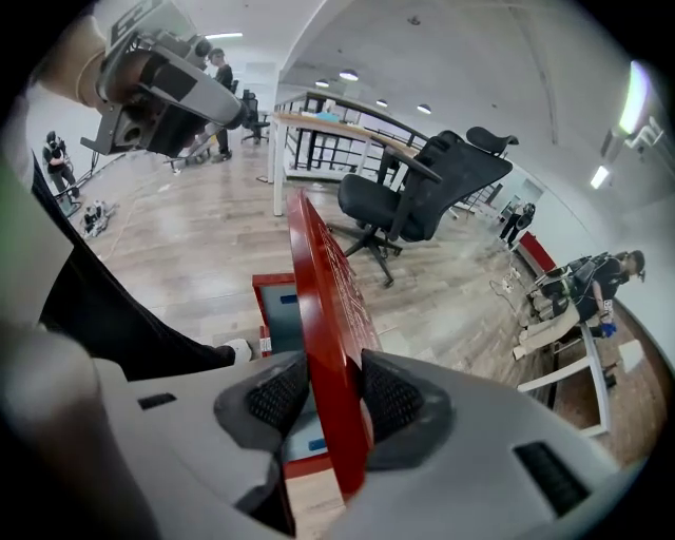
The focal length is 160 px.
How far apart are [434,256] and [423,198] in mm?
864

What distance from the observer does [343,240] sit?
1234 mm

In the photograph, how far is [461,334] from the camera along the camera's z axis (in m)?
0.970

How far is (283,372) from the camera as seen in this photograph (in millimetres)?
75

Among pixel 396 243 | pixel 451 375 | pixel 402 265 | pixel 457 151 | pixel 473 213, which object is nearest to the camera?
pixel 451 375

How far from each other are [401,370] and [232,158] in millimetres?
3110

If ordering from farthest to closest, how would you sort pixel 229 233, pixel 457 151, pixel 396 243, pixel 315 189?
pixel 315 189 > pixel 396 243 > pixel 229 233 > pixel 457 151

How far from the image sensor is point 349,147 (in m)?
1.745

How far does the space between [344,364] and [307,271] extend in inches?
2.75

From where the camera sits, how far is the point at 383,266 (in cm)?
102.7

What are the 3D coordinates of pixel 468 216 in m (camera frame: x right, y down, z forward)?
(3.294, -1.421, 3.182)

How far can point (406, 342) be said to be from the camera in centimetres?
84.6

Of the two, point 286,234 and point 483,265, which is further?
point 483,265

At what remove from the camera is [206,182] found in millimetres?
1374

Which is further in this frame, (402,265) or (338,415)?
(402,265)

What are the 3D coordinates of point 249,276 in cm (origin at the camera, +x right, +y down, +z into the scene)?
(-50.3, 1.8, 85.7)

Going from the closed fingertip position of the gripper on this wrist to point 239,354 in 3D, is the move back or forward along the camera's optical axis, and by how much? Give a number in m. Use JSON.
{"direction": "forward", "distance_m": 0.464}

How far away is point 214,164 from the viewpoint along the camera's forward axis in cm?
172.6

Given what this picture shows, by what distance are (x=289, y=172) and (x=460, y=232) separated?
2725mm

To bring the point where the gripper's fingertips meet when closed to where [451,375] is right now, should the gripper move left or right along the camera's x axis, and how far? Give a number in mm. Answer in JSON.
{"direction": "right", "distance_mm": 62}

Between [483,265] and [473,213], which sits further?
[473,213]

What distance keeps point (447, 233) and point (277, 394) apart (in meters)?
2.616

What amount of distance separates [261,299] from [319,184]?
1921mm

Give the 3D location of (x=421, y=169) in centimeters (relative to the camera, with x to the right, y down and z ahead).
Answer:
(29.3, -36.1, 45.6)

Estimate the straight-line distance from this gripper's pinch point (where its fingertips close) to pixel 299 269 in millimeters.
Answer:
62

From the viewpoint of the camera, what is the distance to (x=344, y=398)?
8.1 cm

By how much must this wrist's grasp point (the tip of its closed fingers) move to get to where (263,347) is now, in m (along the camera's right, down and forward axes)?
(-0.194, 0.149, 0.286)
